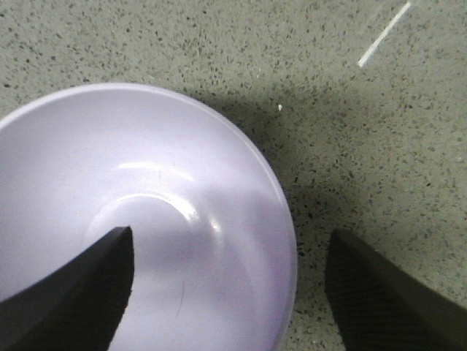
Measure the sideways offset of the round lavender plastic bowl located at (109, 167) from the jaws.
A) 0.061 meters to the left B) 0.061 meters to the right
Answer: A) 0.061 meters to the left
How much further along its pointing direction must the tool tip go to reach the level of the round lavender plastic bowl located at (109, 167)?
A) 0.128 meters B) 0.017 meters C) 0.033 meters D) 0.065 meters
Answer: D) 0.065 meters
